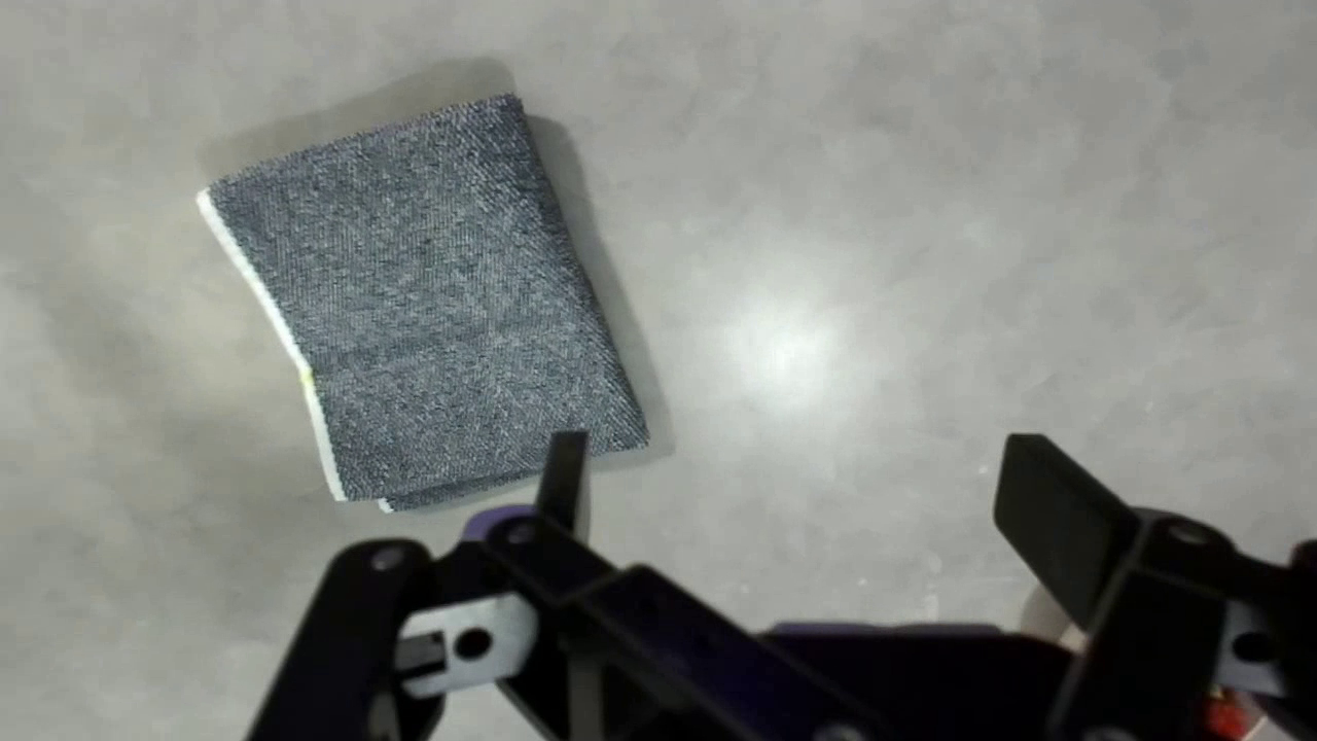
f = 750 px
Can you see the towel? Yes
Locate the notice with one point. I'd need a view that shows the notice, and this one doesn't.
